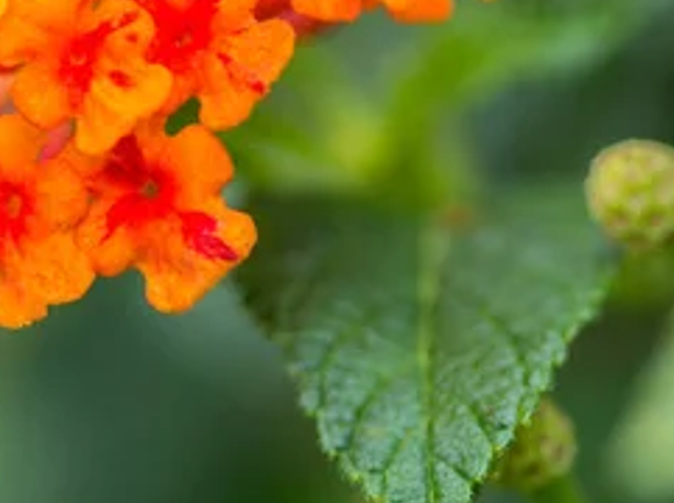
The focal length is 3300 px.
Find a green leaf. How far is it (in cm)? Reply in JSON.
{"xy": [429, 339], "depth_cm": 14.1}
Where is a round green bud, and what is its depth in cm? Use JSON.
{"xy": [644, 194], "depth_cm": 14.5}
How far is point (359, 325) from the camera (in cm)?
14.2
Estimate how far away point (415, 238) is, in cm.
15.3
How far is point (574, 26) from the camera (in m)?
0.162
